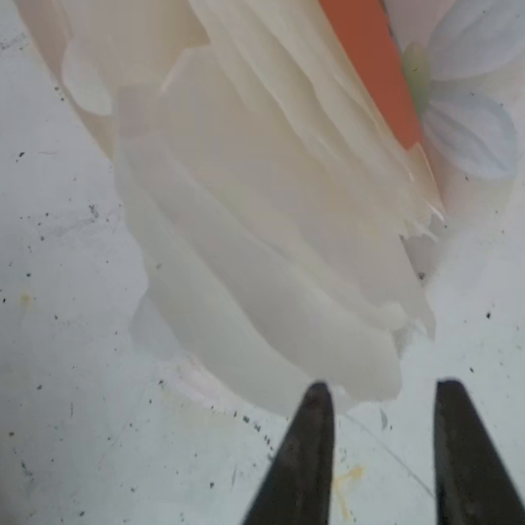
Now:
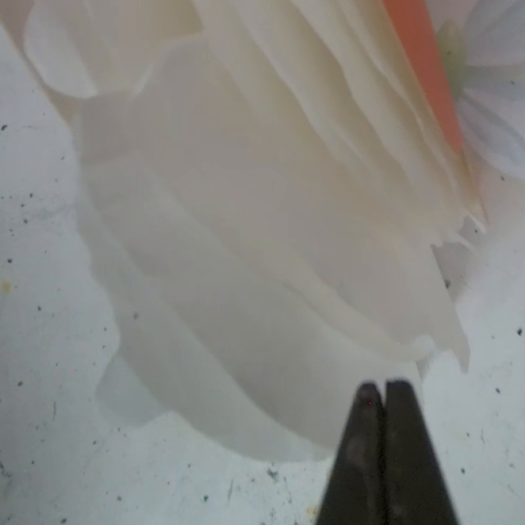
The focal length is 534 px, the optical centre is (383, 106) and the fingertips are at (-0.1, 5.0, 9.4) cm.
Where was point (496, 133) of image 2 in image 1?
[459, 138]
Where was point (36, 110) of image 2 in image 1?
[51, 137]
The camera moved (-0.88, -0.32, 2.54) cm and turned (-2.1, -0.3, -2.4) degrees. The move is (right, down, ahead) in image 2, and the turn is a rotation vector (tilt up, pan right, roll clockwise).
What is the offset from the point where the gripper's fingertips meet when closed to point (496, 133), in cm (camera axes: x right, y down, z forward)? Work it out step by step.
Match in image 1: (459, 138)
Lens distortion: small
With the camera's turn undone = (459, 138) rotated by (2.1, 0.3, 2.4) degrees = (461, 122)
Parallax in x = 461 - 496 = -35 px
Pixels from centre = 461 - 383 = 78 px
Depth = (focal length * move right - pixels from centre * move ahead) / parallax = (534 * (-0.88) - 78 * 2.54) / (-35) = (-469.92 - 198.12) / (-35) = -668.04 / (-35) = 19.1 cm
Right of the camera = (x - centre x) * depth / focal length = (496 - 383) * 19.1 / 534 = 4.0 cm
Down from the camera = (y - centre y) * depth / focal length = (133 - 106) * 19.1 / 534 = 1.0 cm
From the fingertips = (right, down, depth) - fingertips = (4.0, 1.0, 19.1) - (-0.1, 5.0, 9.4) = (4.1, -4.0, 9.7) cm
Between the fingers? no
